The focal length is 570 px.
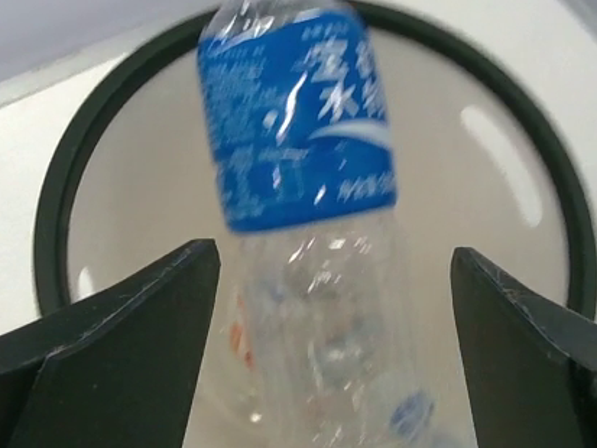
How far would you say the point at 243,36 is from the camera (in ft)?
0.623

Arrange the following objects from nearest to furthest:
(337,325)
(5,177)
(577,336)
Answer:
(577,336) → (337,325) → (5,177)

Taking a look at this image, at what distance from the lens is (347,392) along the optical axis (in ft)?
0.608

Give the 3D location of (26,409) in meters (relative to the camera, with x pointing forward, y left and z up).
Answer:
(0.068, 0.030, -0.021)

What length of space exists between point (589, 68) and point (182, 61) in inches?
17.69

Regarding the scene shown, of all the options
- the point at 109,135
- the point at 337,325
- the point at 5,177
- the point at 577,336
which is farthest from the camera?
the point at 5,177

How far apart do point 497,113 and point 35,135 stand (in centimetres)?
37.9

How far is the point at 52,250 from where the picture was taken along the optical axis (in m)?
0.203

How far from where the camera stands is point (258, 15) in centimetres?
19.2

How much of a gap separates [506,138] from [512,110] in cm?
1.1

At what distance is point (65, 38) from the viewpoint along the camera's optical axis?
1.602 ft

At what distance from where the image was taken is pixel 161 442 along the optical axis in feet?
0.377

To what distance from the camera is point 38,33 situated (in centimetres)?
47.1

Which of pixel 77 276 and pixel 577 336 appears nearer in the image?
pixel 577 336

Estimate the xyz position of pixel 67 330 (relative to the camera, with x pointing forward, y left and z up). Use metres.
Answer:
(0.091, 0.035, -0.016)

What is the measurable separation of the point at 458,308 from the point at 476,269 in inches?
0.79

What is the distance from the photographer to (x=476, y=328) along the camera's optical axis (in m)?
0.121

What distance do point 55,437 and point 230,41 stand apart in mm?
147

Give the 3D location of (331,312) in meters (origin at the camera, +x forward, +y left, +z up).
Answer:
(0.186, -0.011, -0.029)

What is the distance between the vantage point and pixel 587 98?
50.7 centimetres

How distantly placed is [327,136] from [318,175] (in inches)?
0.51

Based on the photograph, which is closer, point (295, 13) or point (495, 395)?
point (495, 395)
